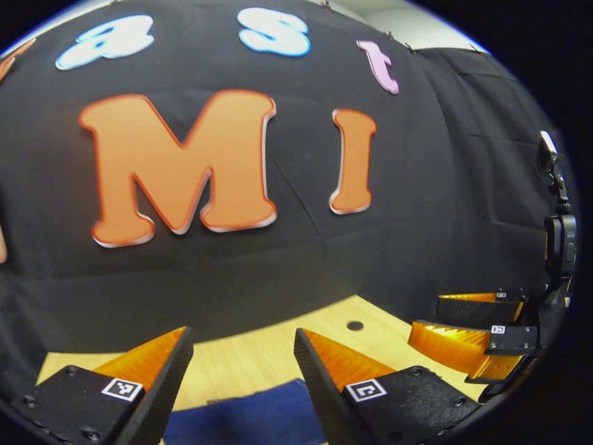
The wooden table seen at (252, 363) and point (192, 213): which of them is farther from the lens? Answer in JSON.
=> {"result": "wooden table seen at (252, 363)"}
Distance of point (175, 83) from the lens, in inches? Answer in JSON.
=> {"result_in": 10.2}
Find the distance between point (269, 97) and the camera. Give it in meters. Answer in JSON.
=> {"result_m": 0.367}
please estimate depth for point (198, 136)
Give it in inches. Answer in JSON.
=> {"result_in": 12.4}
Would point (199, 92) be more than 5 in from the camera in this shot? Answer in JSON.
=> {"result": true}
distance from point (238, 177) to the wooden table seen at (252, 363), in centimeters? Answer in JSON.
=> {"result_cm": 50.4}
